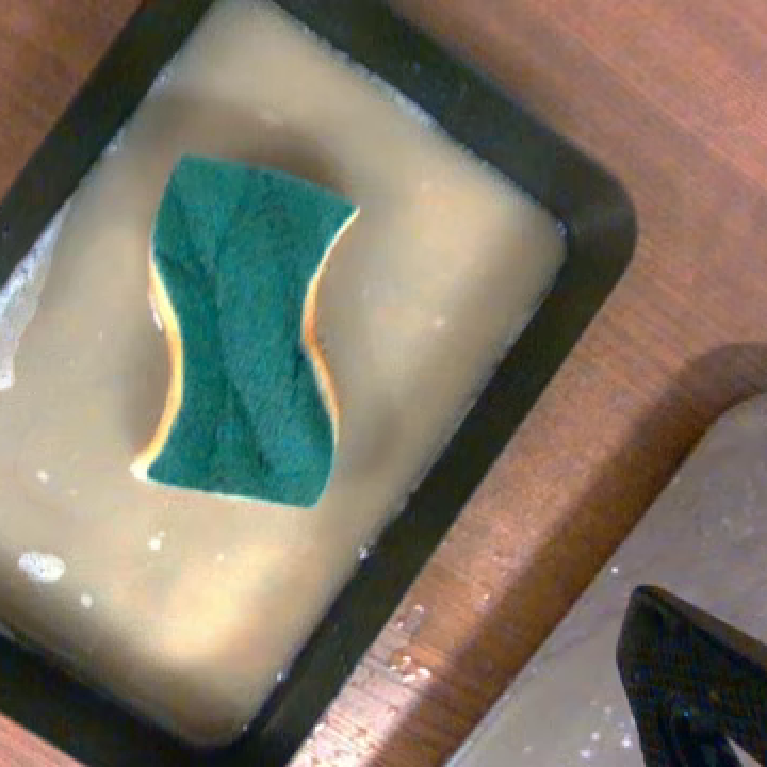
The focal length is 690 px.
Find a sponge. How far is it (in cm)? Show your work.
Position in the image: (252, 224)
Endpoints: (231, 496), (259, 169)
Apparent span = sqrt((259 - 231)**2 + (496 - 169)**2) = 328 px
Real span ~ 11.3 cm
Distance from the camera = focal length * real span / apparent span = 690 * 11.3 / 328 = 23.8 cm
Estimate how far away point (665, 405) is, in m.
0.290
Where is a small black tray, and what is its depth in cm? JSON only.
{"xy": [58, 706], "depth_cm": 24.8}
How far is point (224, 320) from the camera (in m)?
0.239
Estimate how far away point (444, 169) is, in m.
0.274
